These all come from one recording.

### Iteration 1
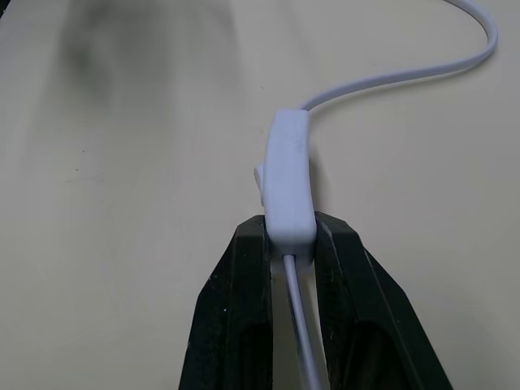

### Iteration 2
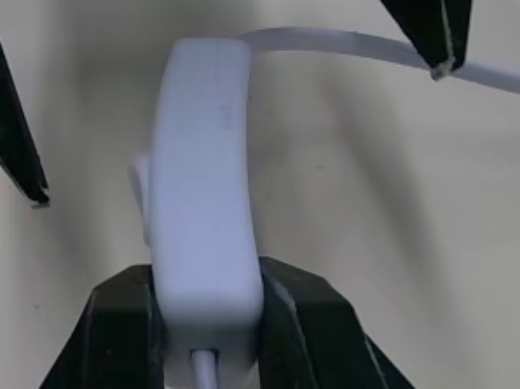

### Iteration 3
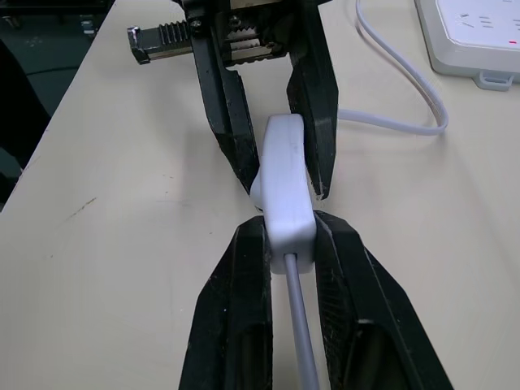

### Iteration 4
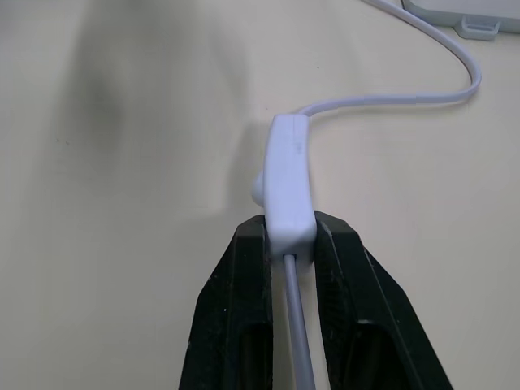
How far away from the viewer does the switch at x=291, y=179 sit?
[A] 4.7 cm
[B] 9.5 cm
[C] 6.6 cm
[B] 9.5 cm
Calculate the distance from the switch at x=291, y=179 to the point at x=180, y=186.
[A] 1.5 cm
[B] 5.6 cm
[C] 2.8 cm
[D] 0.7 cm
[B] 5.6 cm
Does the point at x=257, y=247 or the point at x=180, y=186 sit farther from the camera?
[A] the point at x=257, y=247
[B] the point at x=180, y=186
[B] the point at x=180, y=186
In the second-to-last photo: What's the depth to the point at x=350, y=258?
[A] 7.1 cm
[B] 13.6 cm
[A] 7.1 cm
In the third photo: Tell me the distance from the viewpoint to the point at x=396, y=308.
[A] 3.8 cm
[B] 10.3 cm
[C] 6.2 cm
[C] 6.2 cm
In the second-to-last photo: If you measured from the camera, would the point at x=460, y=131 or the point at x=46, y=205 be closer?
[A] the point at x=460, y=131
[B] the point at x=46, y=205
[B] the point at x=46, y=205
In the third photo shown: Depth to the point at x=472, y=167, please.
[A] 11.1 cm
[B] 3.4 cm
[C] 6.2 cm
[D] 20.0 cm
[D] 20.0 cm
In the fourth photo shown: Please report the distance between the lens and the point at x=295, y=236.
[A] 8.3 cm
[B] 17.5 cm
[A] 8.3 cm
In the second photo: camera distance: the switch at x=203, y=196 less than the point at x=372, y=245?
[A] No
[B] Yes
[B] Yes
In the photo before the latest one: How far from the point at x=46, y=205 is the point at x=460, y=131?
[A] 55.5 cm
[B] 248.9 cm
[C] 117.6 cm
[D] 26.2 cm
[D] 26.2 cm
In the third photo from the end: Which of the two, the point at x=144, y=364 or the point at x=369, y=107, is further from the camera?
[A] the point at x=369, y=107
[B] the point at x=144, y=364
[A] the point at x=369, y=107
